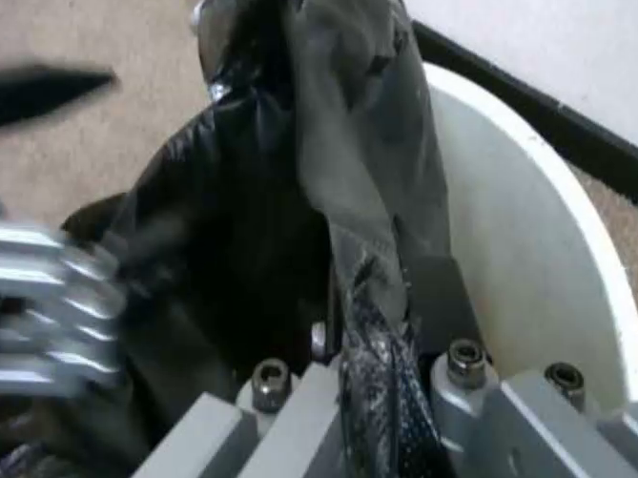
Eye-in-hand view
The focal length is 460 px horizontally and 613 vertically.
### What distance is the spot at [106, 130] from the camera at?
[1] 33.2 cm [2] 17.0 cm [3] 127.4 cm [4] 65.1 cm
[4]

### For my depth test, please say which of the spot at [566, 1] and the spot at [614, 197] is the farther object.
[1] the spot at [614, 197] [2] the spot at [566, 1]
[1]

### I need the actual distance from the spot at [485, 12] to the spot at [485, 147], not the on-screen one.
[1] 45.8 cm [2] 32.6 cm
[2]

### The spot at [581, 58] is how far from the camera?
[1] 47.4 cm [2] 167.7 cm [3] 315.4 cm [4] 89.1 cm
[1]

